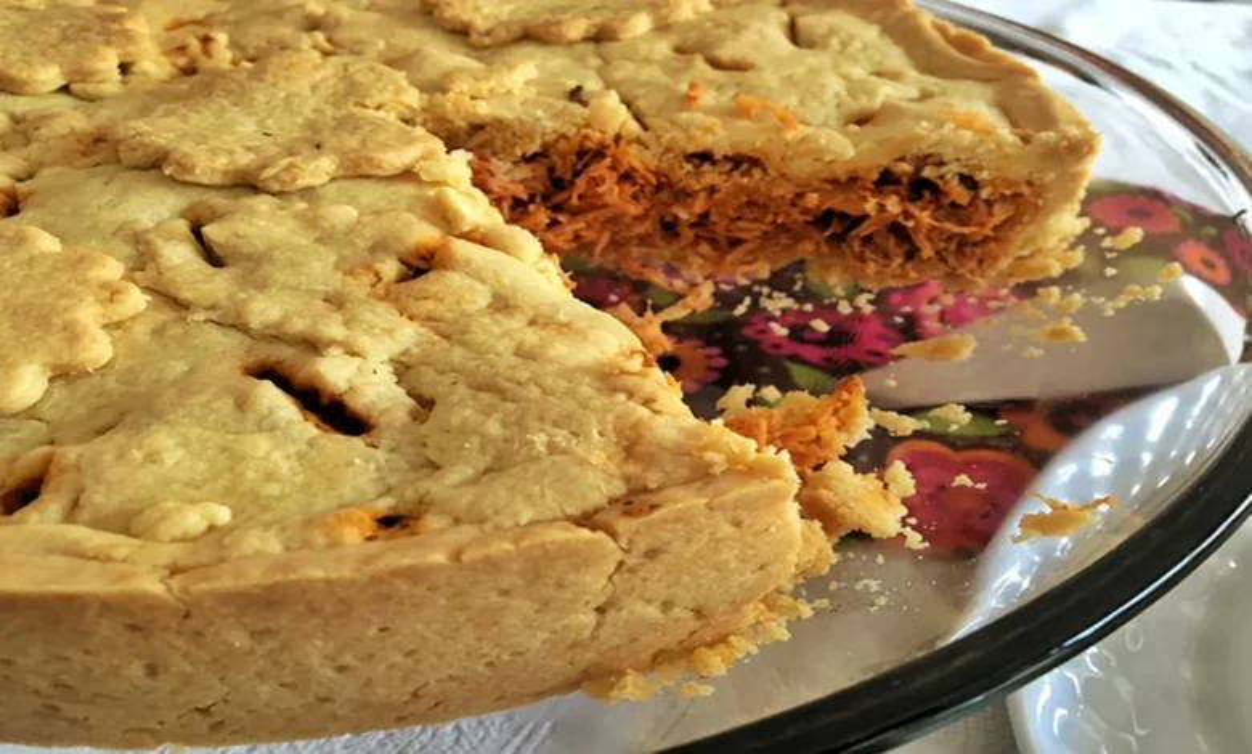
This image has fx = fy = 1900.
Pixel <1037, 300> is at a depth of 32.8 centimetres.
Comparing pixel <188, 353> with pixel <98, 93>, the nearer to the camera is pixel <188, 353>.
Looking through the camera, the pastry crumb located at <803, 422> is about 29.2 centimetres away.
The depth of pixel <864, 411> is 29.8 centimetres.
The Euclidean distance from the pastry crumb located at <803, 422> to pixel <188, 353> measures 9.4 centimetres.
Pixel <864, 411> lies at a distance from pixel <1037, 300> of about 4.9 centimetres.
